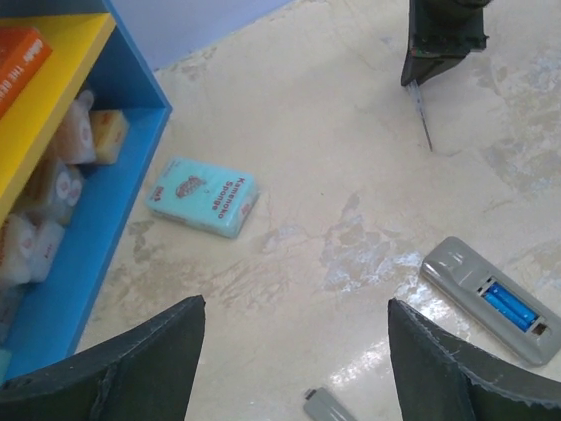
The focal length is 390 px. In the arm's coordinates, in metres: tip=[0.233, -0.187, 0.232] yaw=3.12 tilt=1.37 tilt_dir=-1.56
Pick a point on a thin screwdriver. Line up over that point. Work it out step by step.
Thin screwdriver: at (413, 87)
Going straight down, the gripper lands at: (340, 396)
Gap right in the image: about 0.106 m
Gap up in the image: about 0.364 m
Image right, in the arm's axes = (cos(yaw), sin(yaw)) = (cos(3.12), sin(3.12)) = (-1.000, 0.022)
Image up, in the arm's axes = (-sin(yaw), cos(yaw)) = (-0.022, -1.000)
Move = gap right * image right + gap up * image up = 0.106 * (-1.000, 0.022) + 0.364 * (-0.022, -1.000) = (-0.114, -0.362) m
New position = tip + move = (0.233, -0.187) + (-0.114, -0.362) = (0.119, -0.549) m
Distance to move = sqrt((-0.114)^2 + (-0.362)^2) = 0.380 m
Lined up before moving (within 0.02 m)? 0.380 >= 0.02, so no
